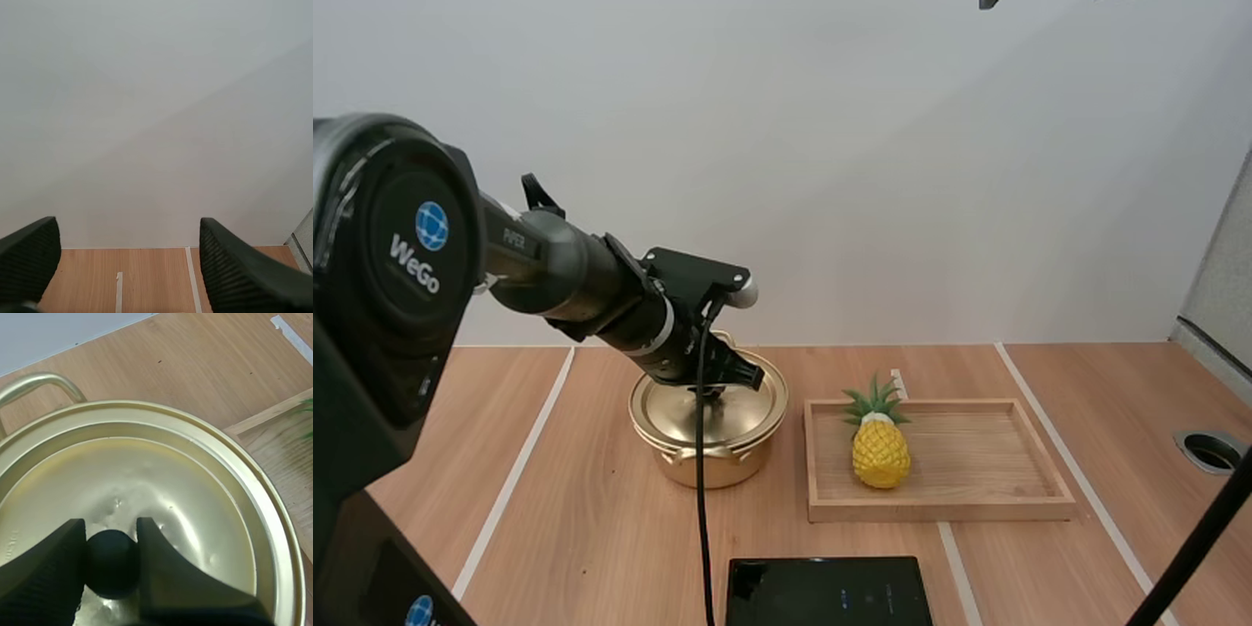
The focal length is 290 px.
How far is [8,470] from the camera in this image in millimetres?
142

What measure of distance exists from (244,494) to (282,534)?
25 millimetres

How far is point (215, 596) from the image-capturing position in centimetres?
6.1

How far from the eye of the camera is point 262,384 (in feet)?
0.846

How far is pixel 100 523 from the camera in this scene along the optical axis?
140 mm

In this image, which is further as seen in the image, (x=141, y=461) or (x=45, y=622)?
(x=141, y=461)

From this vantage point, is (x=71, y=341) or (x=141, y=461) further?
(x=71, y=341)

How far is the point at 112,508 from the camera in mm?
142

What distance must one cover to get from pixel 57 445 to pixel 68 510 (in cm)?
3.6

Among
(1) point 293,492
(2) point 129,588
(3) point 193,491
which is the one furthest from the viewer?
(1) point 293,492

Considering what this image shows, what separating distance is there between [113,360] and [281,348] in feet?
0.521

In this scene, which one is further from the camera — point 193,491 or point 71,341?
point 71,341

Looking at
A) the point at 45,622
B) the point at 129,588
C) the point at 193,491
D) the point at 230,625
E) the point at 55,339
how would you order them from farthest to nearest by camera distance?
1. the point at 55,339
2. the point at 193,491
3. the point at 129,588
4. the point at 45,622
5. the point at 230,625

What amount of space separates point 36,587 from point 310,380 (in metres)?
0.277

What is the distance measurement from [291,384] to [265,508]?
0.543 feet

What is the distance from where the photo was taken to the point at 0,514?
0.139 metres

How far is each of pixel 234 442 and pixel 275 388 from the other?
13.8 cm

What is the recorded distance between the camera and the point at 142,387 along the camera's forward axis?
0.252 metres

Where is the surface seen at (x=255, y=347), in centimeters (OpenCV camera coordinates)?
(9.4, -11.6, 27.3)

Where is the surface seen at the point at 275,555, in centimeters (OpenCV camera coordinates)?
(5.6, 4.0, 13.5)

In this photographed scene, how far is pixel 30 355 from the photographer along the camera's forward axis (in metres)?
0.257

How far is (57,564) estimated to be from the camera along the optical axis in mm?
91

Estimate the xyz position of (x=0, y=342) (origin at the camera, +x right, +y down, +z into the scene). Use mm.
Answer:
(-149, -121, 263)
